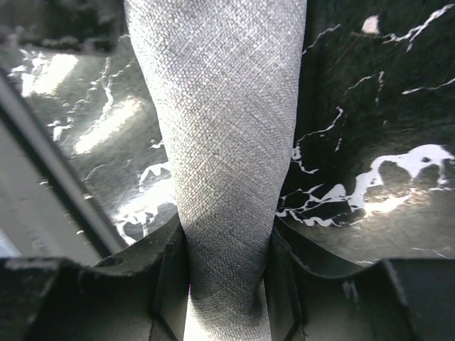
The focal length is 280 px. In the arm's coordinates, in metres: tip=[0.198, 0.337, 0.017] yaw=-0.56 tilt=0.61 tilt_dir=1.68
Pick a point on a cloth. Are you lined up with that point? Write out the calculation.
Cloth: pixel (218, 60)
Going straight down, the gripper lands at: (233, 202)
Error right in the picture ~ 0.015 m, ignoring height (the point only appears left of the landing spot because of the viewpoint)
Error up in the picture ~ 0.076 m
Picture right, in the arm's axes = (cos(yaw), sin(yaw)) = (cos(-0.56), sin(-0.56)) = (0.847, -0.531)
Picture up, in the arm's axes = (-sin(yaw), cos(yaw)) = (0.531, 0.847)
Move = error right * picture right + error up * picture up = 0.015 * (0.847, -0.531) + 0.076 * (0.531, 0.847) = (0.053, 0.056) m
New position = tip + move = (0.198, 0.337) + (0.053, 0.056) = (0.251, 0.393) m
Length of the move = sqrt(0.053**2 + 0.056**2) = 0.077 m
Lined up (within 0.02 m)? 0.077 >= 0.02, so no
